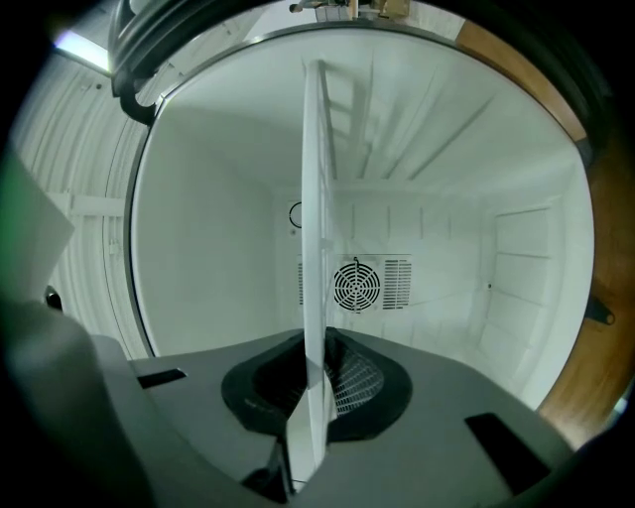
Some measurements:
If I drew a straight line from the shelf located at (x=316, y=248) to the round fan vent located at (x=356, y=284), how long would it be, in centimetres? Straight line: 18.3 centimetres.
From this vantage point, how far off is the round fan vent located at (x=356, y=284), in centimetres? Roughly 24.5 centimetres from the viewpoint.
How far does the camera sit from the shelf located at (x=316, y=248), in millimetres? Close to 82 millimetres.
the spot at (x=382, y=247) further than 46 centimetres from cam no
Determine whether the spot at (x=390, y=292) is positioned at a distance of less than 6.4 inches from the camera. no
